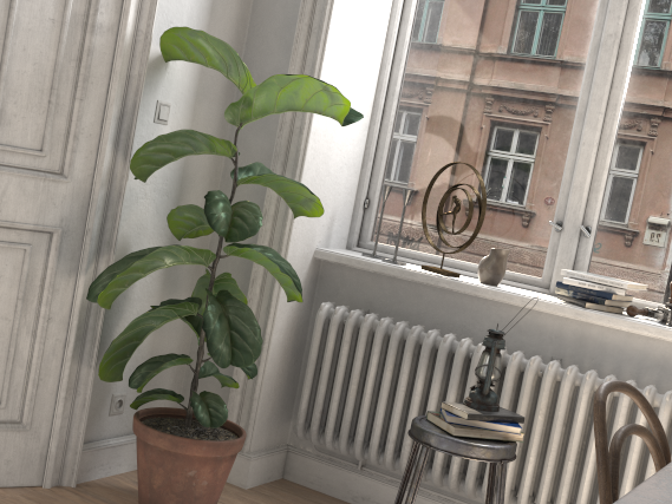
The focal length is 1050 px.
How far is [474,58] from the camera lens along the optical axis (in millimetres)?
4155

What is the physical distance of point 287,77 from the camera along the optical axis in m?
3.35

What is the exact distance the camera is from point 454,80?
13.7ft

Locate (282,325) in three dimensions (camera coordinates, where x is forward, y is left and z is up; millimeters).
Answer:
(4016, 205, -281)

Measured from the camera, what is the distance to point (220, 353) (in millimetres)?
3314

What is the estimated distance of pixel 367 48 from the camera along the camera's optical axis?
164 inches

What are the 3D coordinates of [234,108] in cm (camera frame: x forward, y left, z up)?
(347, 34, 48)

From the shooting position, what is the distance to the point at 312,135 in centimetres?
393

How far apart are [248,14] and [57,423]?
171cm

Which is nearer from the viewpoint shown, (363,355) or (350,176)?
(363,355)

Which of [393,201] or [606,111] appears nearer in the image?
[606,111]

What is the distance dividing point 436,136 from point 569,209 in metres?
0.63

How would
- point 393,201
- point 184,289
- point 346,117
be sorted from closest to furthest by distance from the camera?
1. point 346,117
2. point 184,289
3. point 393,201

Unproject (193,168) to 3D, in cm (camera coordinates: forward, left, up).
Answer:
(393, 54, 32)

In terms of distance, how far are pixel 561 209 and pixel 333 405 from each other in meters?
1.12

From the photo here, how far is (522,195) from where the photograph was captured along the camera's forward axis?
4.05 meters

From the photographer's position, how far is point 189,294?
407cm

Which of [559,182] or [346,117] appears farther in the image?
[559,182]

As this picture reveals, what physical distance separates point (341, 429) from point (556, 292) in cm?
93

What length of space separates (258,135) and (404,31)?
2.54ft

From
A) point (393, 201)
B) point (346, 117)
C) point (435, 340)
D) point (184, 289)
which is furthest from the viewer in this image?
point (393, 201)

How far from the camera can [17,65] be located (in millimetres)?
3264

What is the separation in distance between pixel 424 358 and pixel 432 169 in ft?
2.77
